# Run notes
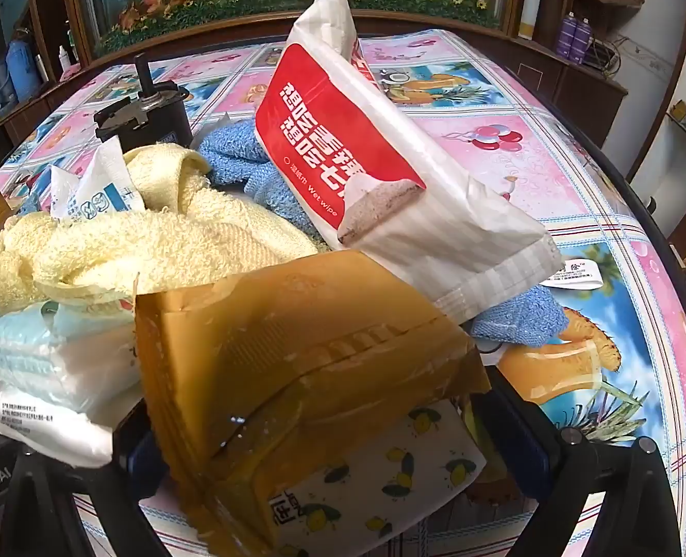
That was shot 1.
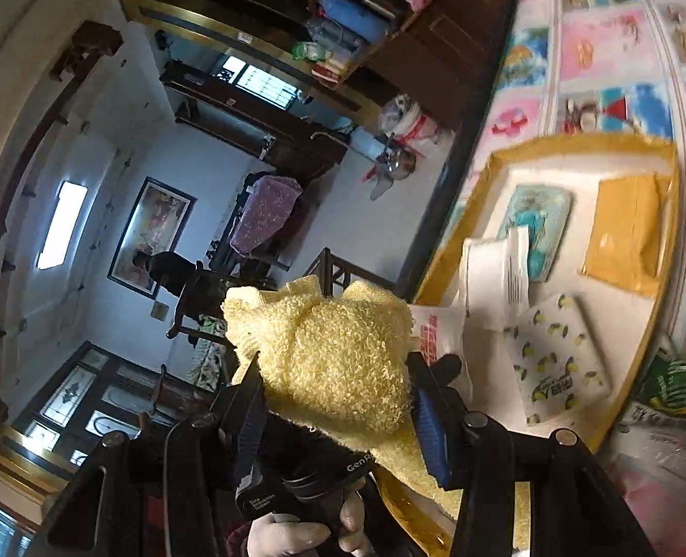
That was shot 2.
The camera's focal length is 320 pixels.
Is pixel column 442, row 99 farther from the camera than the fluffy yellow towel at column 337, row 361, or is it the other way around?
Pixel column 442, row 99.
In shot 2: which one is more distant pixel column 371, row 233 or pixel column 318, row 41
Pixel column 371, row 233.
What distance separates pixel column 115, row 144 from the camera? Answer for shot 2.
2.976 m.
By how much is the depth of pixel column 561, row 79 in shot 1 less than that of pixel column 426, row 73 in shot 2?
0.428 m.
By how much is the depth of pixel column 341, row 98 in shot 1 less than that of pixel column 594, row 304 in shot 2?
0.076 m.
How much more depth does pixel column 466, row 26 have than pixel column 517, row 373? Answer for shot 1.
0.722 m.
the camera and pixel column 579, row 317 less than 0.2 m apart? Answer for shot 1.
Yes.
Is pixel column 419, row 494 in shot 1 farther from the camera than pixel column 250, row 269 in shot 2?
No.
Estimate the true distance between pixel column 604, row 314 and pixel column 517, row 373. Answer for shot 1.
0.062 m.
